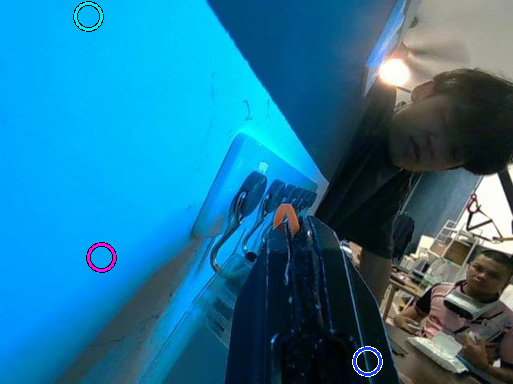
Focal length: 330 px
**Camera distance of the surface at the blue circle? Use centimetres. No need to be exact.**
6

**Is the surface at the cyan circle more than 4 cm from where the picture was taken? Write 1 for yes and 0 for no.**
1

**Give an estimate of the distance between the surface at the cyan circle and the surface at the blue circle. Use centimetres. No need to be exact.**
8

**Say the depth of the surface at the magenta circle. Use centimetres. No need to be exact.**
7

